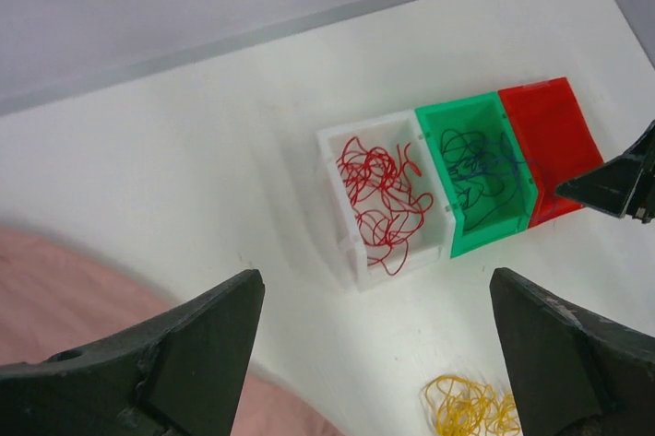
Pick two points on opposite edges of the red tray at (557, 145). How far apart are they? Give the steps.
Real size ~ 17.7 cm
Edges: (540, 83), (569, 211)
Size in pixels = sqrt((569 - 540)**2 + (211 - 83)**2) = 131 px
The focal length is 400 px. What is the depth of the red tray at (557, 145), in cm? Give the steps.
Depth = focal length * real size / size in pixels = 400 * 17.7 / 131 = 54.0 cm
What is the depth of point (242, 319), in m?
0.124
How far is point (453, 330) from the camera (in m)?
0.505
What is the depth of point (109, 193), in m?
0.426
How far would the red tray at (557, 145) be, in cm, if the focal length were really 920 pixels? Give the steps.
Depth = focal length * real size / size in pixels = 920 * 17.7 / 131 = 124.3 cm
